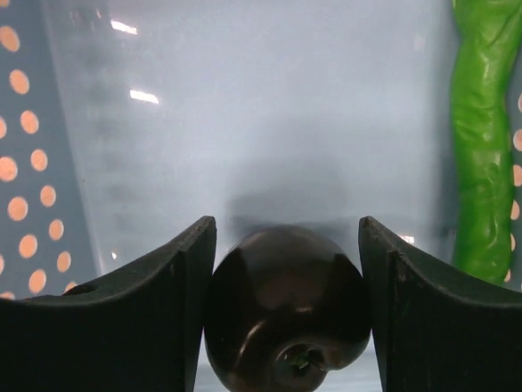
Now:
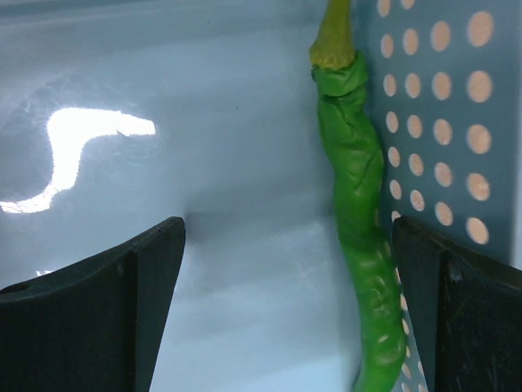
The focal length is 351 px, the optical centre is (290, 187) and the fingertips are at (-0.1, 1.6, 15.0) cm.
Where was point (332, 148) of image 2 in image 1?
[465, 5]
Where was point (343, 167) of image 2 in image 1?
[475, 24]
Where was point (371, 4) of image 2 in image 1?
out of view
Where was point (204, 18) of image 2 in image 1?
out of view
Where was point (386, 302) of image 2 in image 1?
[496, 194]
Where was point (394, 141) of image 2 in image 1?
out of view
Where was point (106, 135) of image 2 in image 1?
out of view
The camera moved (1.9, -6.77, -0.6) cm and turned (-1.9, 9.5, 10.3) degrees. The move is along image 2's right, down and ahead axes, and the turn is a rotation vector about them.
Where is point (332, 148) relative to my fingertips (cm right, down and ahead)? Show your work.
In image 1: (465, 5)
Lens distortion: small
With the camera's turn undone = (465, 5) rotated by (1.9, -9.5, -10.3) degrees = (366, -21)
Shift in y = -21 - 148 = -169 px
Pixels from centre = -21 - 187 = -208 px
Depth = (focal length * move down - pixels from centre * move ahead) / shift = (351 * (-6.77) - (-208) * (-0.6)) / (-169) = (-2376.27 - 124.8) / (-169) = -2501.07 / (-169) = 14.8 cm
Right of the camera = (x - centre x) * depth / focal length = (332 - 290) * 14.8 / 351 = 1.8 cm
Down from the camera = (y - centre y) * depth / focal length = (148 - 187) * 14.8 / 351 = -1.6 cm
From the fingertips = (right, down, depth) - fingertips = (1.8, -1.6, 14.8) - (-0.1, 1.6, 15.0) = (1.9, -3.2, -0.2) cm
Between the fingers? no
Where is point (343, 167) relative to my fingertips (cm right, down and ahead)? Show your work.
In image 1: (475, 24)
Lens distortion: small
With the camera's turn undone = (475, 24) rotated by (1.9, -9.5, -10.3) degrees = (378, -4)
Shift in y = -4 - 167 = -171 px
Pixels from centre = -4 - 187 = -191 px
Depth = (focal length * move down - pixels from centre * move ahead) / shift = (351 * (-6.77) - (-191) * (-0.6)) / (-171) = (-2376.27 - 114.6) / (-171) = -2490.87 / (-171) = 14.6 cm
Right of the camera = (x - centre x) * depth / focal length = (343 - 290) * 14.6 / 351 = 2.2 cm
Down from the camera = (y - centre y) * depth / focal length = (167 - 187) * 14.6 / 351 = -0.8 cm
From the fingertips = (right, down, depth) - fingertips = (2.2, -0.8, 14.6) - (-0.1, 1.6, 15.0) = (2.3, -2.4, -0.4) cm
Between the fingers? no
